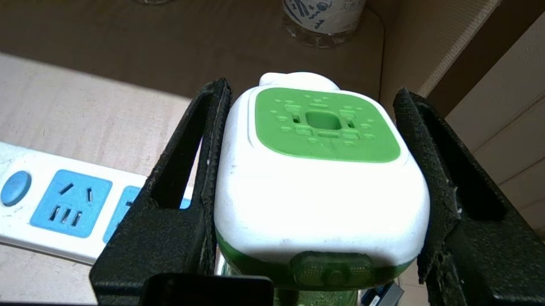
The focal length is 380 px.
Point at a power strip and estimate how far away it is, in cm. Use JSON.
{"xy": [35, 200], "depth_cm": 21.2}
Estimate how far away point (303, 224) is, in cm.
7.0
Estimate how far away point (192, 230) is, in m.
0.068
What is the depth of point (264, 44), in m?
0.328
